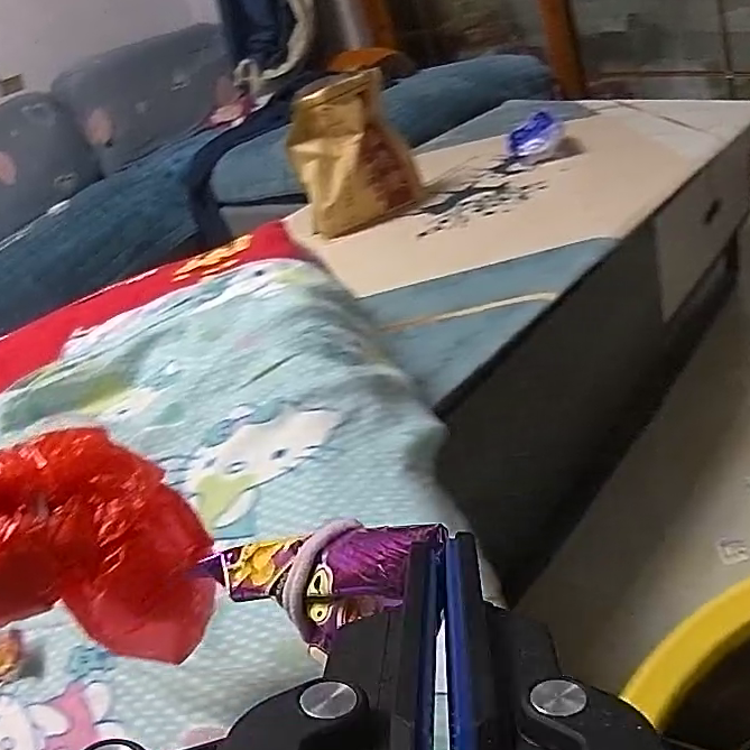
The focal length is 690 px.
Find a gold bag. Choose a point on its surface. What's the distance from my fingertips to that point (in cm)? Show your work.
Where the fingertips would meet: at (434, 593), depth ~ 12.9 cm
Gold bag: at (351, 161), depth ~ 103.0 cm
Forward = object depth - fingertip depth = 103.0 - 12.9 = 90.1 cm
Right of the fingertips ~ -12.2 cm
Down from the fingertips ~ -41.2 cm
Total distance = sqrt(forward**2 + right**2 + down**2) = sqrt(90.1**2 + (-12.2)**2 + (-41.2)**2) = 99.8 cm
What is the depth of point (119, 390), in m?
0.480
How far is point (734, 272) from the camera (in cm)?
148.9
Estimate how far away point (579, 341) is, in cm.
84.0
